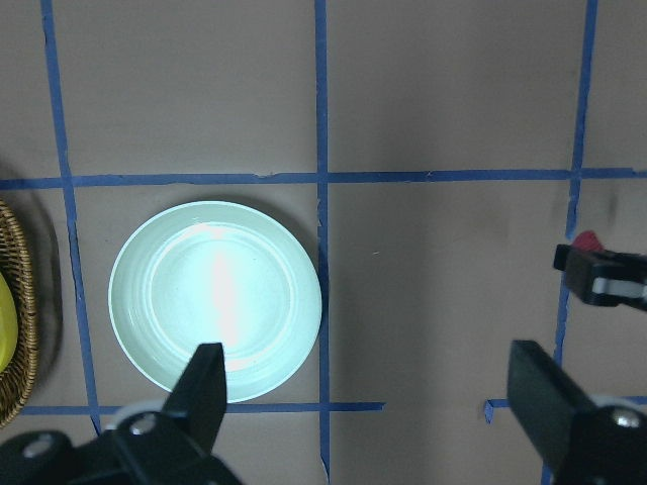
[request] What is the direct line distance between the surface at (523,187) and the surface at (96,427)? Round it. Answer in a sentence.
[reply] That's roughly 0.49 metres.
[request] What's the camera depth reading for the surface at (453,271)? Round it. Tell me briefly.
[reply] Estimated at 0.46 metres.
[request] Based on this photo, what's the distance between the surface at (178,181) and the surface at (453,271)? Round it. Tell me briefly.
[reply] Roughly 0.28 metres in a straight line.
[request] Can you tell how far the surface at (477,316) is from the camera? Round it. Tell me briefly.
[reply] 0.47 metres or so.
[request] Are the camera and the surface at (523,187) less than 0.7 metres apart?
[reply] Yep.
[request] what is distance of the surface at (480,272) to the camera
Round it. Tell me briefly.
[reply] Close to 0.46 metres.
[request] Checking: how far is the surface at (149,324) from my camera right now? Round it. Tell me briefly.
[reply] Estimated at 0.46 metres.
